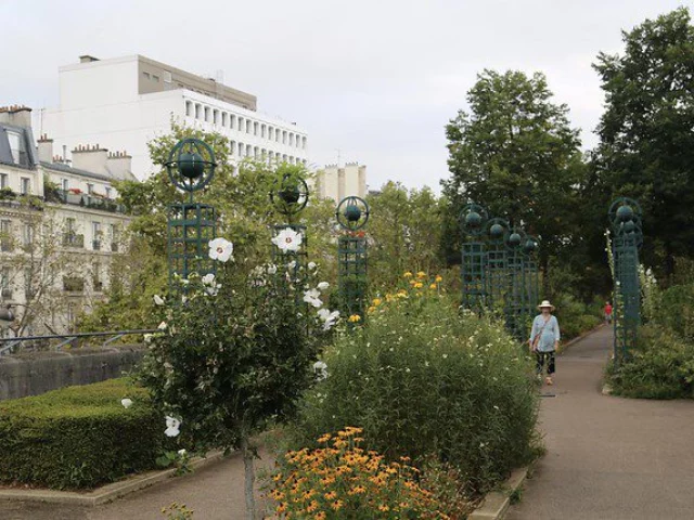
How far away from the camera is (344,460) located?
20.9 feet

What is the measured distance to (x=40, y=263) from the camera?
105 feet

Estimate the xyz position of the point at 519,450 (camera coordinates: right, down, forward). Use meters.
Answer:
(1.70, 1.88, 9.16)

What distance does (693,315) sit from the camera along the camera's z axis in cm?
1719

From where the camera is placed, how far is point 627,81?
33344 millimetres

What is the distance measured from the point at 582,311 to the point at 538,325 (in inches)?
1140

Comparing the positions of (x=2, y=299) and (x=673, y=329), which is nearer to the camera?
(x=673, y=329)

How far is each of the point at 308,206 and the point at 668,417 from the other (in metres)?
34.8

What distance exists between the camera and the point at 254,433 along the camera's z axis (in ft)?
21.6

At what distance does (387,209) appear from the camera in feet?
187

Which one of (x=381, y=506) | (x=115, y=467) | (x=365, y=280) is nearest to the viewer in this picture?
(x=381, y=506)

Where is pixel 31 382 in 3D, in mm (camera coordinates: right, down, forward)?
(-4328, 1691, 12773)

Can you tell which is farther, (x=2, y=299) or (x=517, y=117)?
(x=2, y=299)

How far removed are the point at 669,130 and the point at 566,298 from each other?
7661 millimetres

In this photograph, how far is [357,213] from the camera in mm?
15930

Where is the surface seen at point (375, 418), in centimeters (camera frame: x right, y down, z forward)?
(25, 136, 795)

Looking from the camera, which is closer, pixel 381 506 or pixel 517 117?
pixel 381 506

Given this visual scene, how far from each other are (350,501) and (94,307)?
1151 inches

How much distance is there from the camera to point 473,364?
852 centimetres

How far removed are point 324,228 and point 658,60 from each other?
2908 cm

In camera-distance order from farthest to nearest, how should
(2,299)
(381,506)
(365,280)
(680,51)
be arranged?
(2,299)
(680,51)
(365,280)
(381,506)

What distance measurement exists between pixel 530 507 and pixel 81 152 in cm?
6051

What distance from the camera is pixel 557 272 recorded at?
1307 inches
